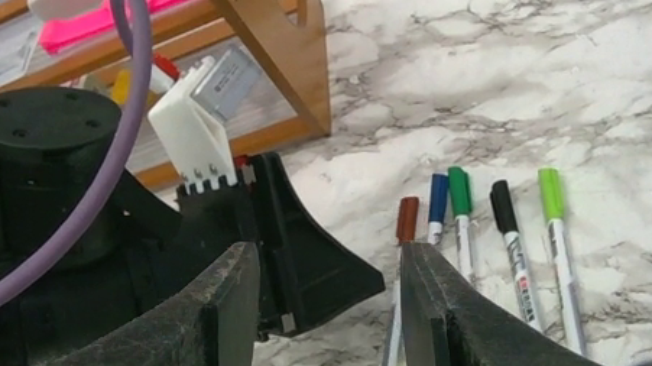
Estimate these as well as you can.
1. From the wrist camera's view, if the gripper slides right, is it moving away from or toward the blue cap at (438, 198)?
toward
2. To stop the green pen cap at (548, 177) from being pushed sideways into the blue cap at (438, 198), which side of the green pen cap at (548, 177) should a stopper go on, left or right, as the camera sees it?
left
3. Seen from the wrist camera, if a straight sideways move brings the gripper against the green pen cap at (548, 177), which side of the green pen cap at (548, 177), right or left, gets touched?
left
